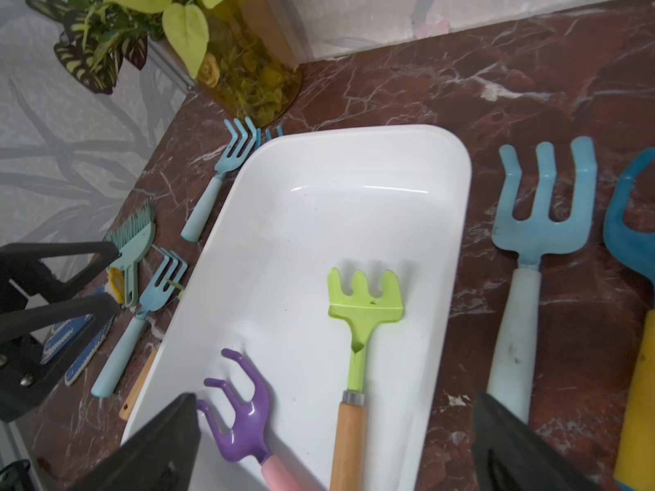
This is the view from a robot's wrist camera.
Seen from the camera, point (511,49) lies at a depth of 0.31 metres.
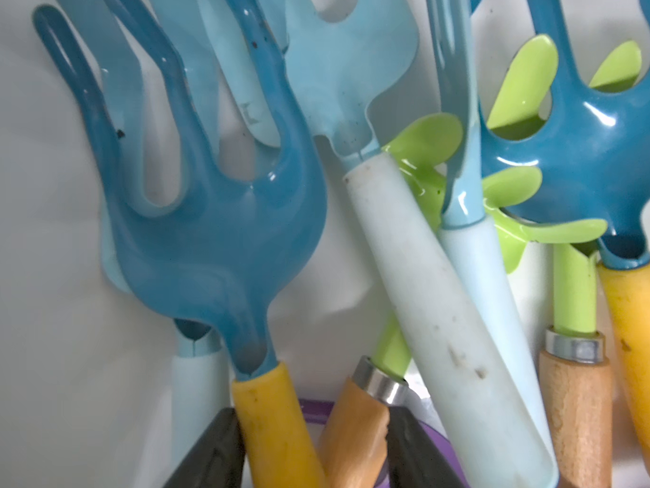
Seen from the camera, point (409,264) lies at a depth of 0.09 metres.
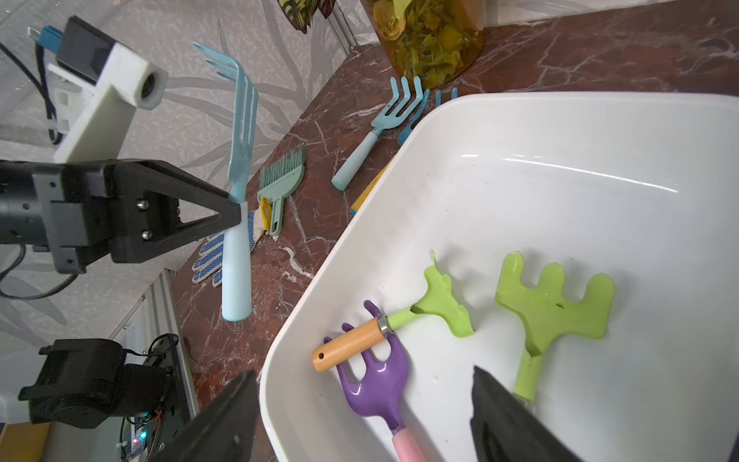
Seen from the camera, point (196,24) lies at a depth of 0.52 metres.
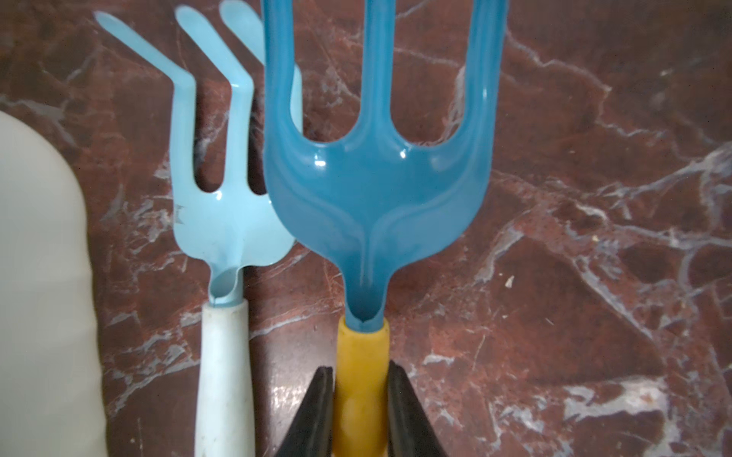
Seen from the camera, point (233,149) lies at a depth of 0.11 metres.
